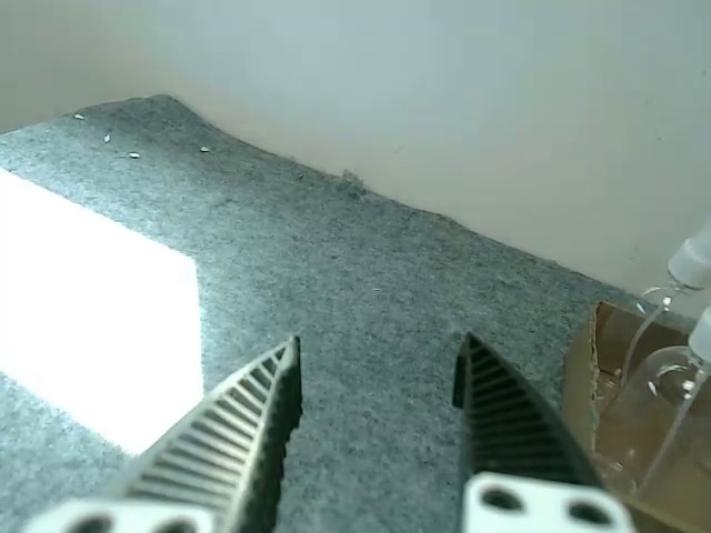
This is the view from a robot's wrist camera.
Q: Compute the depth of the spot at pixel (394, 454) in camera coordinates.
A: 27.7 cm
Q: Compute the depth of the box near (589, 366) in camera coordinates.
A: 29.7 cm
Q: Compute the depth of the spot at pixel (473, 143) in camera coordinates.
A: 46.2 cm
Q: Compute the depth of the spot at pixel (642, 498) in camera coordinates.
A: 28.4 cm
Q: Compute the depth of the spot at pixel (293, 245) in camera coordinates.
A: 41.9 cm
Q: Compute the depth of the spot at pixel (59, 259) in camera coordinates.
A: 35.1 cm
